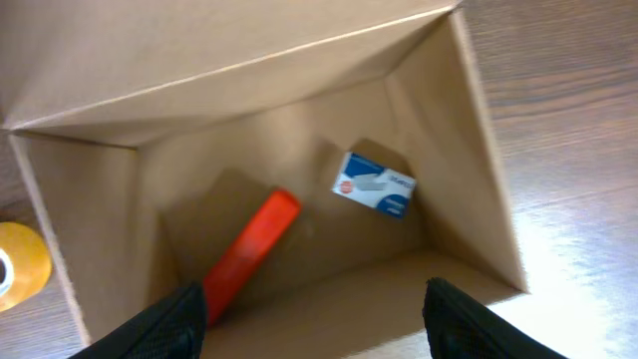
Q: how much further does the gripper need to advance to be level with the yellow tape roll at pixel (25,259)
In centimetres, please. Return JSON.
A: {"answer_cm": 9.2}
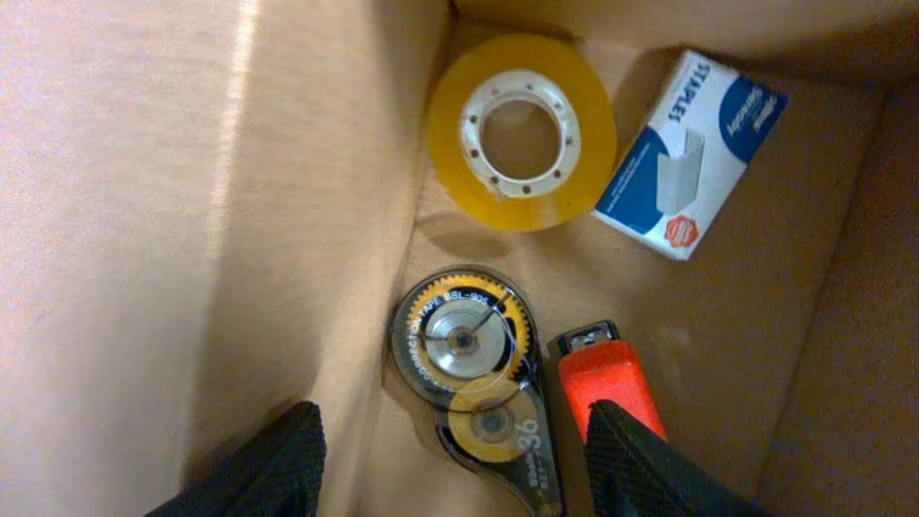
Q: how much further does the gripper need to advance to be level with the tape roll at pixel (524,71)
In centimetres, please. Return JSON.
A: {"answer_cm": 7.5}
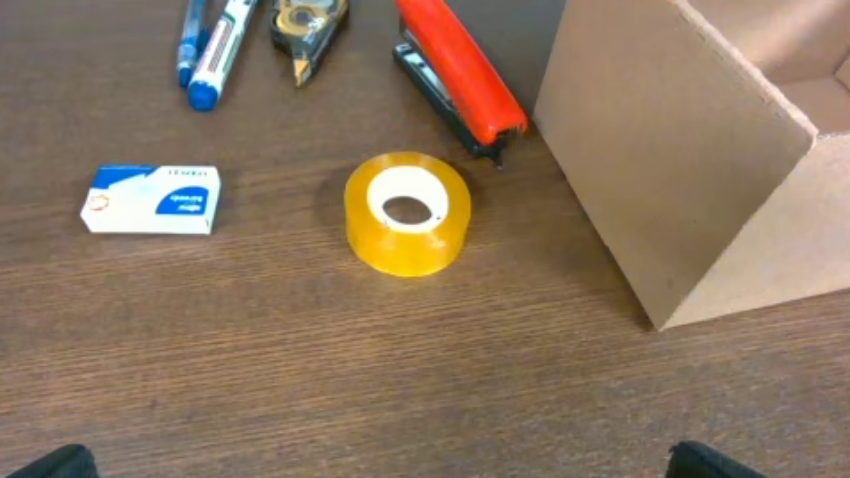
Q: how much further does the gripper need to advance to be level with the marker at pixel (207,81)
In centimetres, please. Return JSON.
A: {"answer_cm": 23.0}
